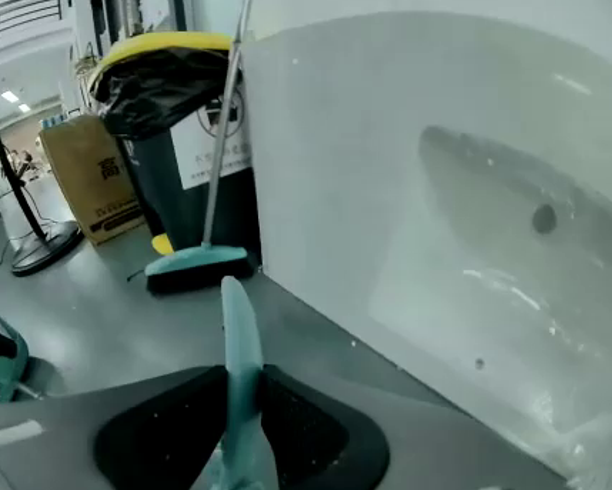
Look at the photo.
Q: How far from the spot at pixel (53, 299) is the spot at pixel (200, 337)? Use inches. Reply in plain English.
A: The distance is about 22.8 inches.
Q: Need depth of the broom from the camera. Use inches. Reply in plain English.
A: Depth: 18.7 inches.
